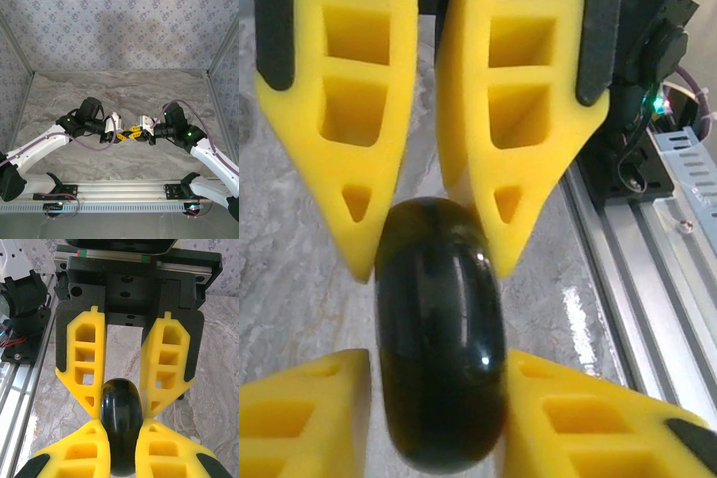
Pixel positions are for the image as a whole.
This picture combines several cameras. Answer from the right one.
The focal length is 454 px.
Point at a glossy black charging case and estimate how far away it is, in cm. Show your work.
Pixel: (438, 319)
Edge pixels: (377, 341), (503, 328)
Apparent size = sqrt((503 - 377)^2 + (341 - 328)^2) = 127 px
True size ≈ 1.9 cm
Distance from the camera = focal length * true size / apparent size = 454 * 1.9 / 127 = 6.8 cm
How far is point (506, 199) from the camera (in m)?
0.081
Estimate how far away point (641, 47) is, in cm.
32.1
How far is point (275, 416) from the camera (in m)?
0.068
